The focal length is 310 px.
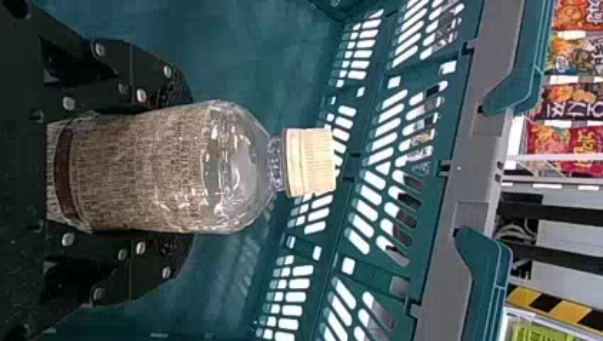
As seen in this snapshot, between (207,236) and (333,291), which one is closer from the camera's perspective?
(333,291)

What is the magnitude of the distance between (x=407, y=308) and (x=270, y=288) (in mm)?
176

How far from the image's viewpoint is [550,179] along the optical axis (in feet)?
3.489

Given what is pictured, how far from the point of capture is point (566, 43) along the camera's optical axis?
1.052m

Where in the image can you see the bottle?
(170,169)

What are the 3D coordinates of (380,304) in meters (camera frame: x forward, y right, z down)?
(0.220, 0.057, 0.096)

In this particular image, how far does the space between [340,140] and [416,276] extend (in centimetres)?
16.2

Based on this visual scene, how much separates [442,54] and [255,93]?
0.198m

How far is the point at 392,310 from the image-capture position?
8.20 inches

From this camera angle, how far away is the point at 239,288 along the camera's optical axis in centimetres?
33.6

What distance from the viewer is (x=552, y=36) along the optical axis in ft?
3.555

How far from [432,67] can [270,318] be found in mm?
287

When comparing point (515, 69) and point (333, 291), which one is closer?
point (515, 69)

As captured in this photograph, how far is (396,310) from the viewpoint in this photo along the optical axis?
206 millimetres

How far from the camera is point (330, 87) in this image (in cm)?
38.6

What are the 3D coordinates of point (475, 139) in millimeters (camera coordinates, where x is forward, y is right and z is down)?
(197, 112, -20)

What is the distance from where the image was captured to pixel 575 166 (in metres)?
0.979
